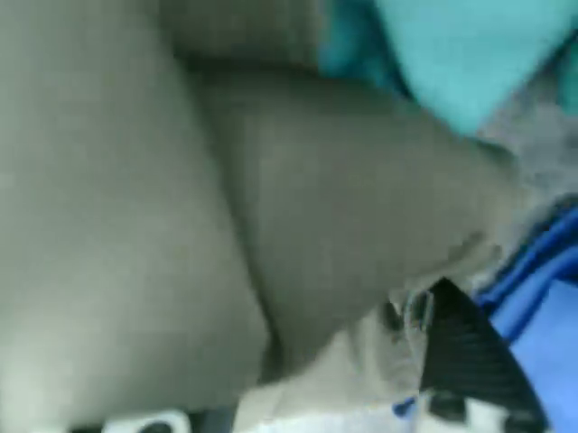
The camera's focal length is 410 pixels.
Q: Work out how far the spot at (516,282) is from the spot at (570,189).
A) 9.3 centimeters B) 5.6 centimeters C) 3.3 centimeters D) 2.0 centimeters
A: C) 3.3 centimeters
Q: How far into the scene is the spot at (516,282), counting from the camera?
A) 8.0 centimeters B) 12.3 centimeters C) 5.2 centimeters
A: B) 12.3 centimeters
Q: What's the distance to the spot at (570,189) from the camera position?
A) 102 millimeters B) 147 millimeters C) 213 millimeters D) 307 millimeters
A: A) 102 millimeters
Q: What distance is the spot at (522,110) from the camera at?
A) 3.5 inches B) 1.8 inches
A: A) 3.5 inches
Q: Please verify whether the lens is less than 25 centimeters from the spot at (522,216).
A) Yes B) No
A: A) Yes
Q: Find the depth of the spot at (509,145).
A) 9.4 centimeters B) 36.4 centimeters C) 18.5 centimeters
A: A) 9.4 centimeters
